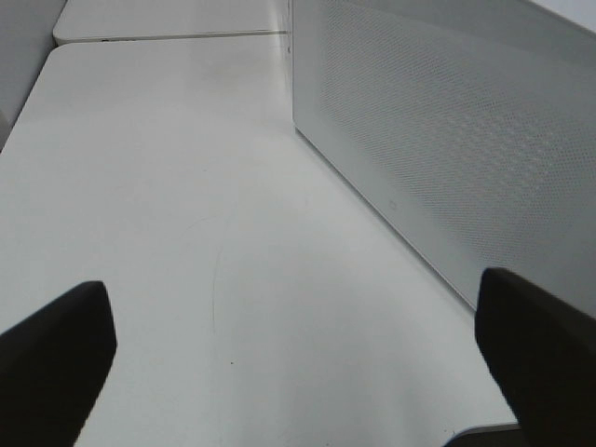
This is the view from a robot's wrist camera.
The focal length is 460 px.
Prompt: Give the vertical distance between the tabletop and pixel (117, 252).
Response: 0.0 inches

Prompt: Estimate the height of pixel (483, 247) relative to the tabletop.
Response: 3.0 inches

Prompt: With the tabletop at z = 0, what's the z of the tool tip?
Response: 9.7 inches

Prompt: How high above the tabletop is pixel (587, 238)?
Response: 5.7 inches

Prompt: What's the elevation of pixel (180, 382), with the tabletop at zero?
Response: 0.0 inches

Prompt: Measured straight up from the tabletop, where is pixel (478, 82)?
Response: 7.5 inches

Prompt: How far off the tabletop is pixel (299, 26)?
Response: 5.2 inches

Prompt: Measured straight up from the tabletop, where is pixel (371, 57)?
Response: 6.1 inches

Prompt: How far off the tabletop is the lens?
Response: 14.1 inches

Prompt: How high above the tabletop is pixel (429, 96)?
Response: 6.3 inches

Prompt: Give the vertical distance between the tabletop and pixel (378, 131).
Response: 3.8 inches

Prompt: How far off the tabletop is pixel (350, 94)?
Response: 4.3 inches

